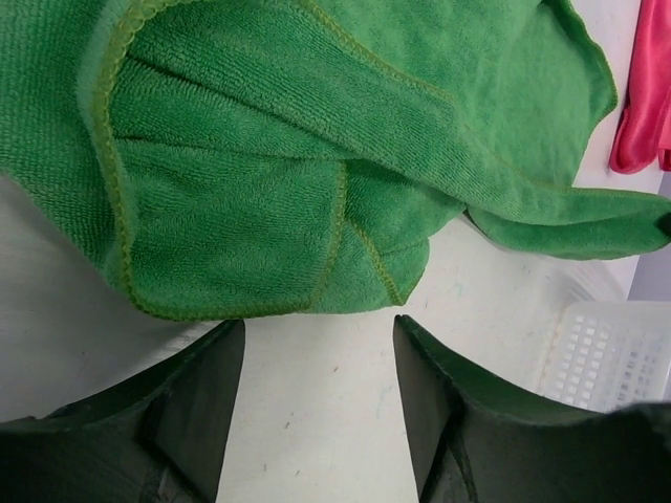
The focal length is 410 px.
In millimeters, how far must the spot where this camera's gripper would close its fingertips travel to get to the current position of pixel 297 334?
44

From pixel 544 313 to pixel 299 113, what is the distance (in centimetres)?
37.0

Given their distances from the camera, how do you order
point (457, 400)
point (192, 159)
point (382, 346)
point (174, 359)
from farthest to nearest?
point (382, 346) > point (192, 159) > point (174, 359) > point (457, 400)

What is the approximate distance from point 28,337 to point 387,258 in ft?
0.442

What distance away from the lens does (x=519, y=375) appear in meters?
0.398

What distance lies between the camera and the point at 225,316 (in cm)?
14.2

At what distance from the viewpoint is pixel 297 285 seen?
15.3cm

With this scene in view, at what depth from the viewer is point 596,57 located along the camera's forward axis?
34.3 centimetres

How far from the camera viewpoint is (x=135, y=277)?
121 millimetres

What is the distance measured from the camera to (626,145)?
0.460 metres

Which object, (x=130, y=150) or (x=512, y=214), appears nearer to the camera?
(x=130, y=150)

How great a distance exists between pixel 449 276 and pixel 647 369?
0.813ft

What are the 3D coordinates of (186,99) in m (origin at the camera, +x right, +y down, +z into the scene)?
(-0.045, -0.045, 0.116)

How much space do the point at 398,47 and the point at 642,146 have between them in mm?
415

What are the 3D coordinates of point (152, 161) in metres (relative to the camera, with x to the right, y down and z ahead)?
(-0.054, -0.026, 0.115)

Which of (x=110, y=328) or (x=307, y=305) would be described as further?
(x=307, y=305)

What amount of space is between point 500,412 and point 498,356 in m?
0.315

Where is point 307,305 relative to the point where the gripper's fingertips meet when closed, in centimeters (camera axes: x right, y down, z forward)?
(-0.5, -0.5, 0.9)

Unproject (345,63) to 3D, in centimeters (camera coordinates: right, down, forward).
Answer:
(0.1, -6.9, 14.6)

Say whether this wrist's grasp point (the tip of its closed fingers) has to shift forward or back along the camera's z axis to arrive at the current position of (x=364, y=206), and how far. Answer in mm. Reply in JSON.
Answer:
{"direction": "forward", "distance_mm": 24}

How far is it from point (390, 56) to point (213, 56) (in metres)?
0.098

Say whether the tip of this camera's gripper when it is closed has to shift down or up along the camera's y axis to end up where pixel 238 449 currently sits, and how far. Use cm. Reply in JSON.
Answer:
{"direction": "down", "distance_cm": 6.0}

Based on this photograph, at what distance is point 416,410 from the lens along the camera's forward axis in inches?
4.27

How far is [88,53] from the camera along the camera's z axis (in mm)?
96

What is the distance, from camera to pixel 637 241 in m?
0.302

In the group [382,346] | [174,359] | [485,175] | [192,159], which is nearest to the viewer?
[174,359]
